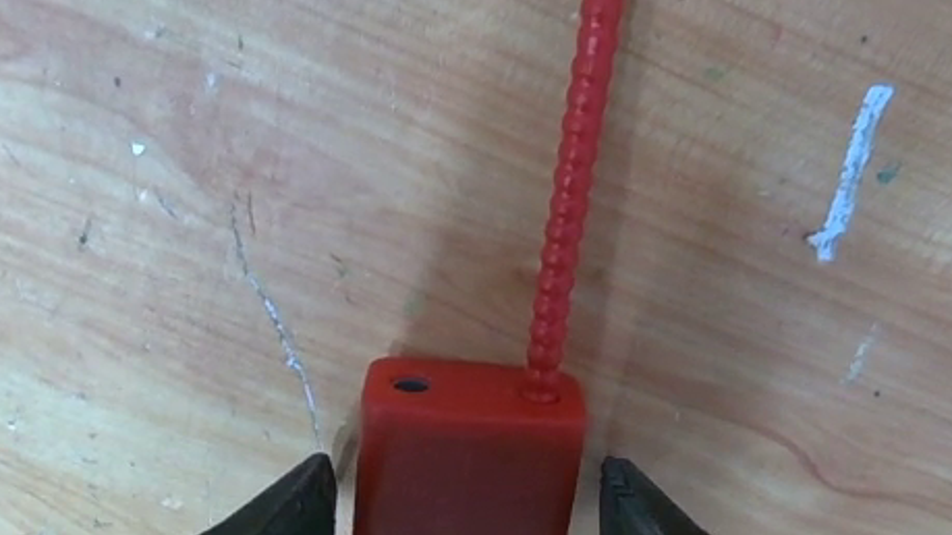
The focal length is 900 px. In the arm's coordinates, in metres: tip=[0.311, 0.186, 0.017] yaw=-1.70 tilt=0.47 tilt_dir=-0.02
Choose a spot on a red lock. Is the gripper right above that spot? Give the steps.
Red lock: pixel (467, 467)
Going straight down, the gripper lands at: (470, 480)
Gap right in the picture ≈ 0.002 m
Gap up in the picture ≈ 0.010 m
Picture right, in the arm's axes = (cos(yaw), sin(yaw)) = (cos(-1.70), sin(-1.70)) = (-0.129, -0.992)
Picture up, in the arm's axes = (-sin(yaw), cos(yaw)) = (0.992, -0.129)
Move = gap right * picture right + gap up * picture up = 0.002 * (-0.129, -0.992) + 0.010 * (0.992, -0.129) = (0.010, -0.003) m
New position = tip + move = (0.311, 0.186) + (0.010, -0.003) = (0.321, 0.183) m
Distance to move = sqrt(0.010^2 + (-0.003)^2) = 0.010 m
Lined up (within 0.02 m)? 0.010 < 0.02, so yes
